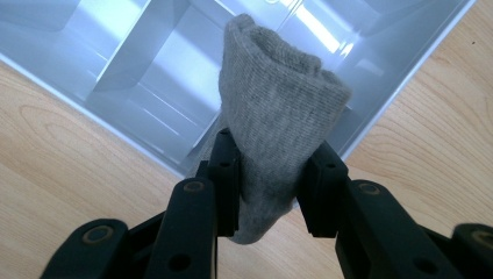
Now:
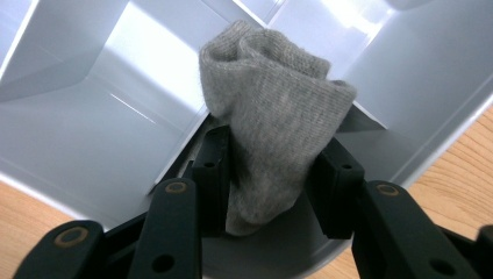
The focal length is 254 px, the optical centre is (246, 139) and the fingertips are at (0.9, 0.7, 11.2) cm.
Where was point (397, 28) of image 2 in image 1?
[362, 49]
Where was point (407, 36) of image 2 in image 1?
[370, 55]
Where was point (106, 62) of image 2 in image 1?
[153, 72]
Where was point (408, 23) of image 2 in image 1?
[368, 45]
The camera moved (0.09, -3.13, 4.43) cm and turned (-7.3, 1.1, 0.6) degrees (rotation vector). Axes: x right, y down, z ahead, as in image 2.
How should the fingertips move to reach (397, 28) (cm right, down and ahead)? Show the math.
In image 1: (362, 49)
Lens distortion: small
Corrected for the turn = (362, 49) rotated by (7.3, -1.1, -0.6) degrees = (361, 10)
Parallax in x = 361 - 397 = -36 px
Pixels from centre = 361 - 246 = 115 px
Depth = (focal length * move right - pixels from centre * move ahead) / parallax = (254 * 0.09 - 115 * 4.43) / (-36) = (22.86 - 509.45) / (-36) = -486.59 / (-36) = 13.5 cm
Right of the camera = (x - centre x) * depth / focal length = (397 - 246) * 13.5 / 254 = 8.0 cm
Down from the camera = (y - centre y) * depth / focal length = (28 - 139) * 13.5 / 254 = -5.9 cm
From the fingertips = (right, down, depth) - fingertips = (8.0, -5.9, 13.5) - (0.9, 0.7, 11.2) = (7.1, -6.6, 2.3) cm
If I closed now, would that point be between the fingertips? no
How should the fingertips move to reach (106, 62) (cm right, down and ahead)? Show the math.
In image 1: (153, 72)
Lens distortion: small
Corrected for the turn = (153, 72) rotated by (7.3, -1.1, -0.6) degrees = (142, 36)
Parallax in x = 142 - 106 = 36 px
Pixels from centre = 142 - 246 = -104 px
Depth = (focal length * move right - pixels from centre * move ahead) / parallax = (254 * 0.09 - (-104) * 4.43) / 36 = (22.86 - (-460.72)) / 36 = 483.58 / 36 = 13.4 cm
Right of the camera = (x - centre x) * depth / focal length = (106 - 246) * 13.4 / 254 = -7.4 cm
Down from the camera = (y - centre y) * depth / focal length = (62 - 139) * 13.4 / 254 = -4.1 cm
From the fingertips = (right, down, depth) - fingertips = (-7.4, -4.1, 13.4) - (0.9, 0.7, 11.2) = (-8.3, -4.8, 2.2) cm
If I closed now, would that point be between the fingertips? no
